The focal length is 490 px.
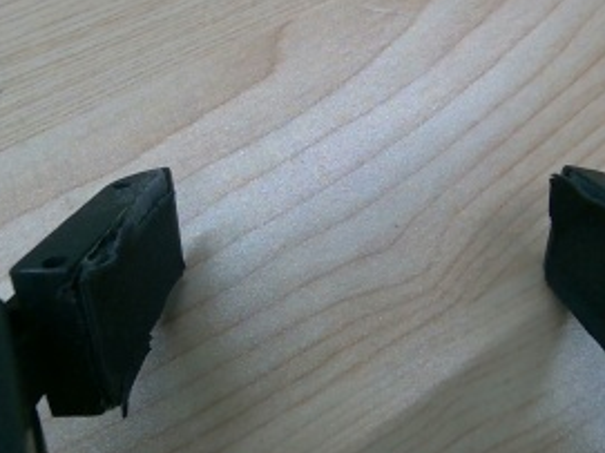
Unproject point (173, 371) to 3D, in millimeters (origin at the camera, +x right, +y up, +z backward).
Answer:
(-25, -28, -95)

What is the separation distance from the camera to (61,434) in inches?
3.63

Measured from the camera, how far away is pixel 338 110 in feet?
0.386

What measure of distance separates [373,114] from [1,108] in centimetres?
9.1

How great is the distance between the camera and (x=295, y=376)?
0.309ft

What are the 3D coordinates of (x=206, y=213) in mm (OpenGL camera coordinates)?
(-21, 3, -108)

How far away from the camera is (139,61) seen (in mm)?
126

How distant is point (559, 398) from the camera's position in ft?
0.296

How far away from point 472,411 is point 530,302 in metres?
0.025

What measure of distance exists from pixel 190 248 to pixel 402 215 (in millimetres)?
46

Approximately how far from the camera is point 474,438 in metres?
0.088

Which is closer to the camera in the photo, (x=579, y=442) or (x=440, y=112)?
(x=579, y=442)

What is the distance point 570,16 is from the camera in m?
0.127

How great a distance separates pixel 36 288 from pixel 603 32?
0.473ft

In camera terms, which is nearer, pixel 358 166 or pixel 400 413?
pixel 400 413

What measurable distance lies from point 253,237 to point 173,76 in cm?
4.9

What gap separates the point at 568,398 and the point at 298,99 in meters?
0.088

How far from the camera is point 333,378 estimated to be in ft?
0.307

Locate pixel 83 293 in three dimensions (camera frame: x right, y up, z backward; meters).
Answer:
(-0.028, -0.008, -0.063)

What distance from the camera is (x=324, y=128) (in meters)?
0.116

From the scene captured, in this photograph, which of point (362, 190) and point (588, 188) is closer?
point (588, 188)
